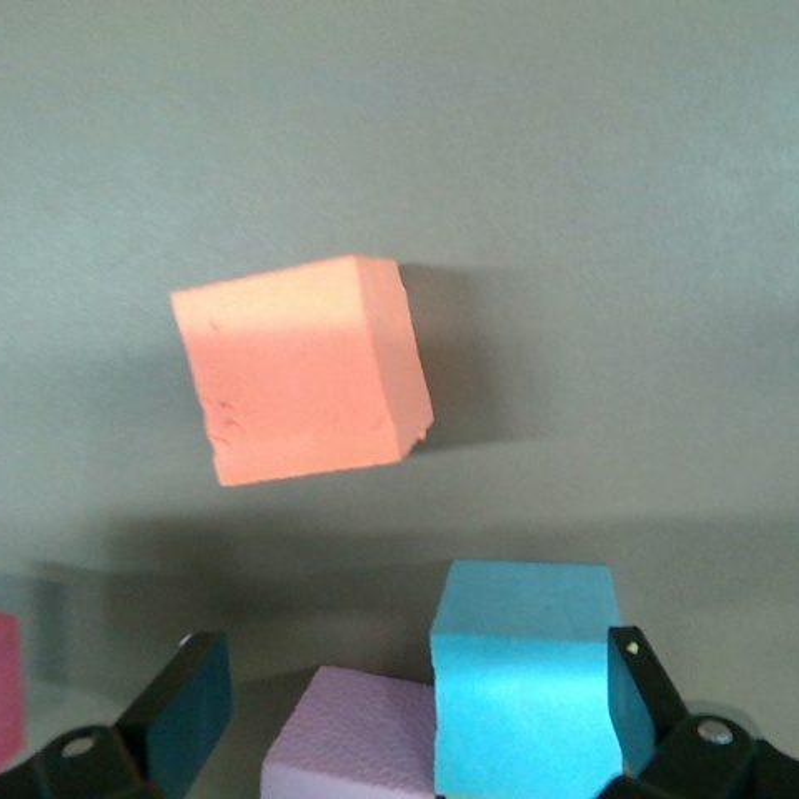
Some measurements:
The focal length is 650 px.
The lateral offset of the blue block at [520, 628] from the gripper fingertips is 2.8 cm right.
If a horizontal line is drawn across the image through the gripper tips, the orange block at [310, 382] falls above it.
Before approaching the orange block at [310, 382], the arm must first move 3.4 cm left and 6.2 cm up.
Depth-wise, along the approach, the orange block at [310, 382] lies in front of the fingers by 3.3 cm.
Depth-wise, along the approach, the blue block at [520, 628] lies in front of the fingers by 2.7 cm.
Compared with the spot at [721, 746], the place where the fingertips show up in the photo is higher.
